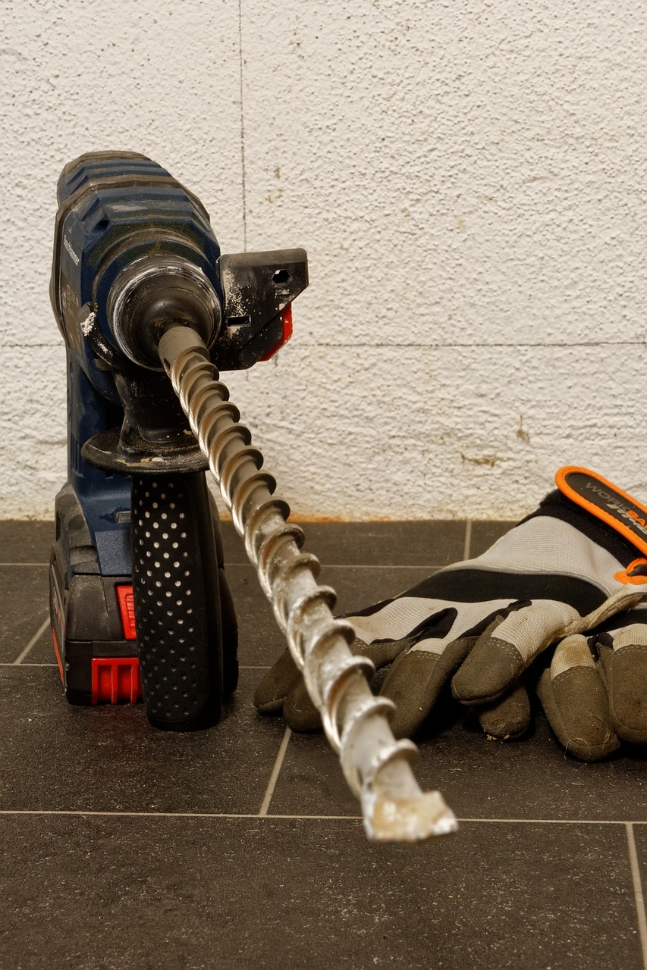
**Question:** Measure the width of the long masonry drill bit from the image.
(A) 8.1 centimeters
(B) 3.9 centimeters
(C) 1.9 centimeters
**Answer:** C

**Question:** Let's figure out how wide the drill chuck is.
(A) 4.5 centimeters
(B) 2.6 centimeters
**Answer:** A

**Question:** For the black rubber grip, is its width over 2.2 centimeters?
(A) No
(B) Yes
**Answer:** B

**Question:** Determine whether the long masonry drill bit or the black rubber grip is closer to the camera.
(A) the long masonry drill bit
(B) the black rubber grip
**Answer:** A

